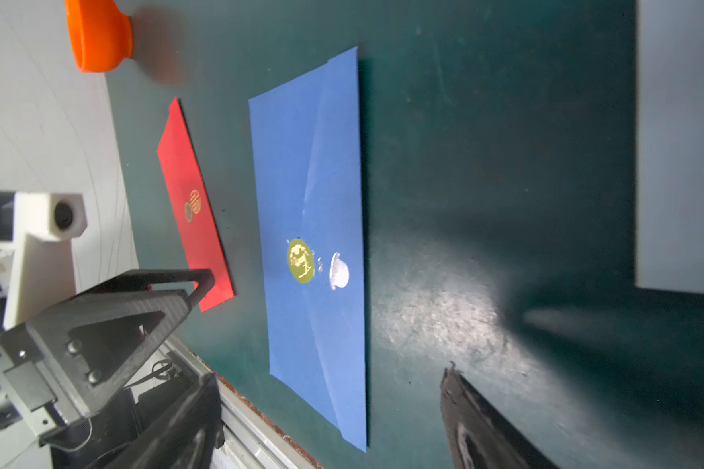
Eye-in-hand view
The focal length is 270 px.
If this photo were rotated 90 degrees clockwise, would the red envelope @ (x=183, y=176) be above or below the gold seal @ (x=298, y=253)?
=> above
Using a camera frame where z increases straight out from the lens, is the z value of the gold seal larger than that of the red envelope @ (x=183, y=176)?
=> no
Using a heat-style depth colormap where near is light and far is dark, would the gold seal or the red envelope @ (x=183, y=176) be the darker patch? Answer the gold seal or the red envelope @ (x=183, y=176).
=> the red envelope
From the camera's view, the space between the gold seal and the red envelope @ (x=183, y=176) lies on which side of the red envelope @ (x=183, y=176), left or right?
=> right
